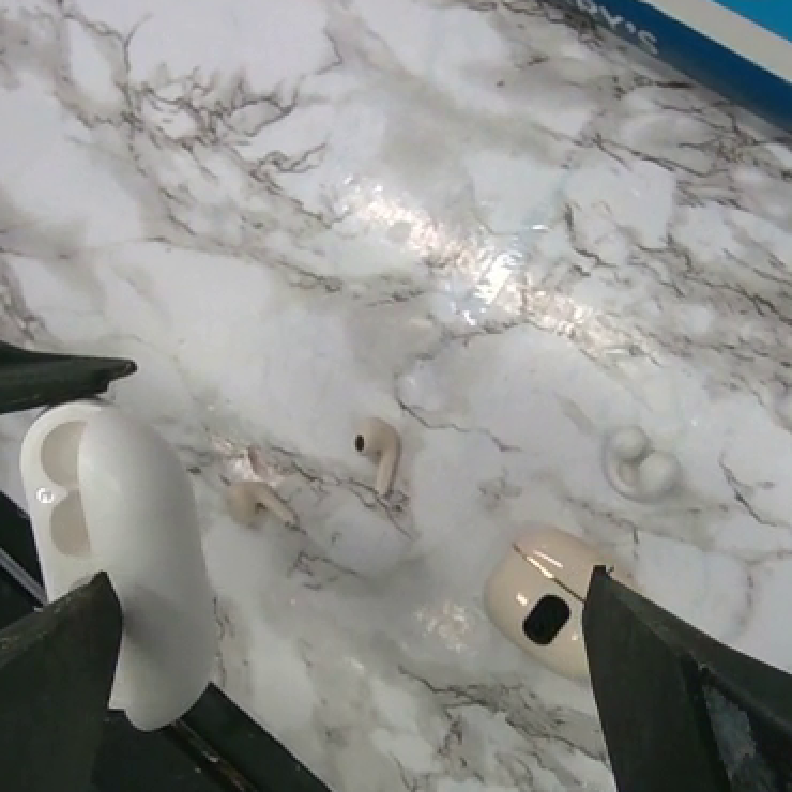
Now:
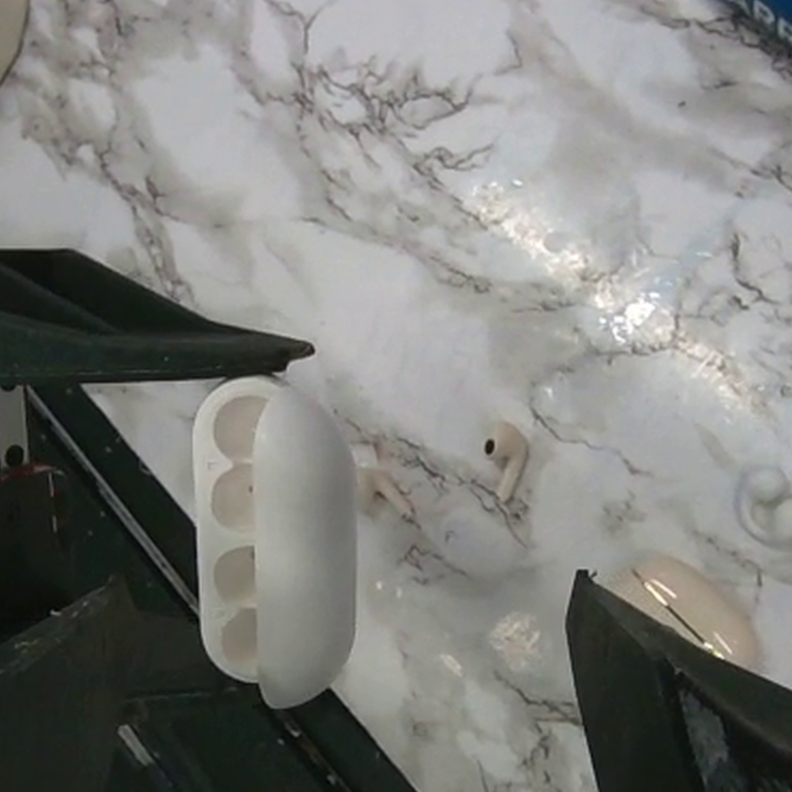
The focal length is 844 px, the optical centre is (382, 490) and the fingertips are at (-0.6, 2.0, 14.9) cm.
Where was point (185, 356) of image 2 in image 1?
out of view
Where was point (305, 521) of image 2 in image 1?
[143, 539]
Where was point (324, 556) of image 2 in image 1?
[170, 572]
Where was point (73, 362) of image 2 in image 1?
out of view
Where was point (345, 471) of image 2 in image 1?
[181, 485]
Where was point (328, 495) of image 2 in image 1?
[166, 510]
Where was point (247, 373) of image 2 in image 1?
[67, 399]
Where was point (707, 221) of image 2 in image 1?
[539, 195]
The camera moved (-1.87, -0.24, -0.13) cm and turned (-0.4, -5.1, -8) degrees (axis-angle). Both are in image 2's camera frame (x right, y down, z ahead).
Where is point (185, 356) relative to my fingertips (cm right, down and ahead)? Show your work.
Same point in image 1: out of view, so can't triangulate
Depth ≈ 16.4 cm
Right of the camera = (x − centre x) × depth / focal length = (185 − 382) × 16.4 / 844 = -3.8 cm
Down from the camera = (y − centre y) × depth / focal length = (356 − 490) × 16.4 / 844 = -2.6 cm
From the fingertips = (right, down, depth) − fingertips = (-3.8, -2.6, 16.4) − (-0.6, 2.0, 14.9) = (-3.2, -4.6, 1.5) cm
If I closed now, would that point be between the fingertips? no
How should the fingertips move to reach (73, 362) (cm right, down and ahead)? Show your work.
Same point in image 1: out of view, so can't triangulate
Depth ≈ 15.9 cm
Right of the camera = (x − centre x) × depth / focal length = (73 − 382) × 15.9 / 844 = -5.8 cm
Down from the camera = (y − centre y) × depth / focal length = (362 − 490) × 15.9 / 844 = -2.4 cm
From the fingertips = (right, down, depth) − fingertips = (-5.8, -2.4, 15.9) − (-0.6, 2.0, 14.9) = (-5.2, -4.4, 1.0) cm
If I closed now, would that point be between the fingertips? no
